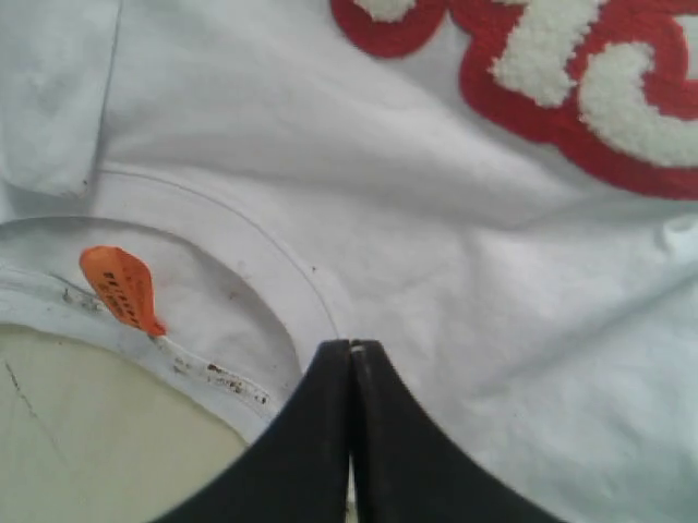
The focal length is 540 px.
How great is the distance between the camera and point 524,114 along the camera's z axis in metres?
0.170

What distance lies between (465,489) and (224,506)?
1.11 inches

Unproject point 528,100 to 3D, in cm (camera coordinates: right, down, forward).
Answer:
(5.6, -4.3, 16.8)

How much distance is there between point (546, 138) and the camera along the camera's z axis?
171mm

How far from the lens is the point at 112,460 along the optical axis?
0.237 m

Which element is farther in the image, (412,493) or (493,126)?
(493,126)

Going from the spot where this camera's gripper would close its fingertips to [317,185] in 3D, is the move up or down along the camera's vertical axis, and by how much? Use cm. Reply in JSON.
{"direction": "up", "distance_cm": 5.1}

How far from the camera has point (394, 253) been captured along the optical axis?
0.198 m

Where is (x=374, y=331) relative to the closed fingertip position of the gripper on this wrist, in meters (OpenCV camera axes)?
(0.009, 0.005, 0.089)

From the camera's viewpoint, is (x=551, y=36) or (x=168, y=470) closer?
(x=551, y=36)

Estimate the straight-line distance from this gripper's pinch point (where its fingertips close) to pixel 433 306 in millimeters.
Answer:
88

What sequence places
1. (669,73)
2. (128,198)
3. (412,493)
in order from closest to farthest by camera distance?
(412,493), (669,73), (128,198)

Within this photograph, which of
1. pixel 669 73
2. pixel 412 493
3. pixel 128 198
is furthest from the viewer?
pixel 128 198

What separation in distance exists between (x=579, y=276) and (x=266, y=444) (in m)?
0.142

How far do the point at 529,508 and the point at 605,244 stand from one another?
14.0cm

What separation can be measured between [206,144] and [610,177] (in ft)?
0.447

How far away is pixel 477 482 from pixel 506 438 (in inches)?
6.27

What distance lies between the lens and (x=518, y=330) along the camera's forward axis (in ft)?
0.631

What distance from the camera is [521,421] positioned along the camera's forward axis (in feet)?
0.683

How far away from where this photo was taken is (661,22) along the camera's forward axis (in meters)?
0.155

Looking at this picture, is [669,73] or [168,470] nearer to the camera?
[669,73]

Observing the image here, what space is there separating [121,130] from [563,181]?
0.154 metres

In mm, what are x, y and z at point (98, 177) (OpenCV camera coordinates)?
(-93, -23, 202)

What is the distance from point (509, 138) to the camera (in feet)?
0.572

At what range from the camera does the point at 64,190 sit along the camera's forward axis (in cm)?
19.1

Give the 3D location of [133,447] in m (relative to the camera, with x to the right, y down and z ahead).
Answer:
(-0.092, 0.091, 0.234)

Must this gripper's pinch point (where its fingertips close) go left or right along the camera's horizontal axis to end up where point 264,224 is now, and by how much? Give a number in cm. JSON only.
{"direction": "left", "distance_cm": 3.2}
